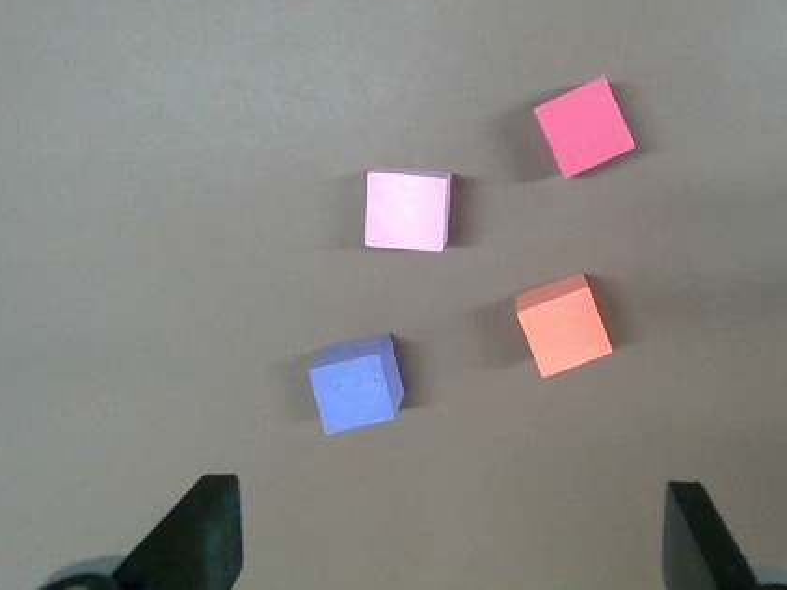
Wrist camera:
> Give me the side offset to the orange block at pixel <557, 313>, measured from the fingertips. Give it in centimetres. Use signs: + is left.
-5.7
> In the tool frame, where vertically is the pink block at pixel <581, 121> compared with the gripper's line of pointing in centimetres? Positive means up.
+12.3
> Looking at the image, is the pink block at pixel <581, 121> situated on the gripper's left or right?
right
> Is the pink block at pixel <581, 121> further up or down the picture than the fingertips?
up
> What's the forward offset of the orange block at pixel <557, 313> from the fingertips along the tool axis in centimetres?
42.1
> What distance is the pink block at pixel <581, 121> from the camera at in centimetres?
55.7
